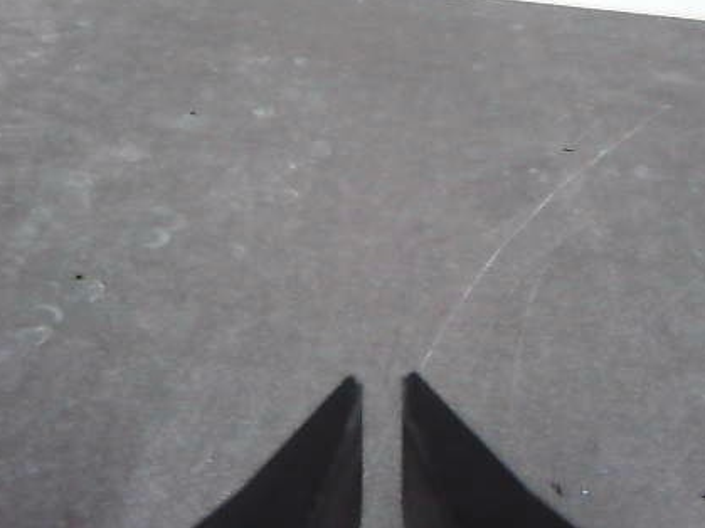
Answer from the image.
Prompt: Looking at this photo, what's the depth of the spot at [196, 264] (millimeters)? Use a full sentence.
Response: The distance between the lens and the spot at [196, 264] is 332 millimeters.

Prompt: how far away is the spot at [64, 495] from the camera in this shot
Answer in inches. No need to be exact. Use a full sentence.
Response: The spot at [64, 495] is at a depth of 9 inches.

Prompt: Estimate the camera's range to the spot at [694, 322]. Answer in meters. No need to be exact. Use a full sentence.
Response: From the viewpoint of this photo, the spot at [694, 322] is 0.34 meters away.

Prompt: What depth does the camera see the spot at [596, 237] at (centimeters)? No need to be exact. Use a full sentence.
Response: Looking through the camera, the spot at [596, 237] is about 38 centimeters away.

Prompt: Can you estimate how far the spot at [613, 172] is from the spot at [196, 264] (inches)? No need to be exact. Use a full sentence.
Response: The real-world distance between the spot at [196, 264] and the spot at [613, 172] is approximately 10 inches.

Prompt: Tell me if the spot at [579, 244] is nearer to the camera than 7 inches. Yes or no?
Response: no

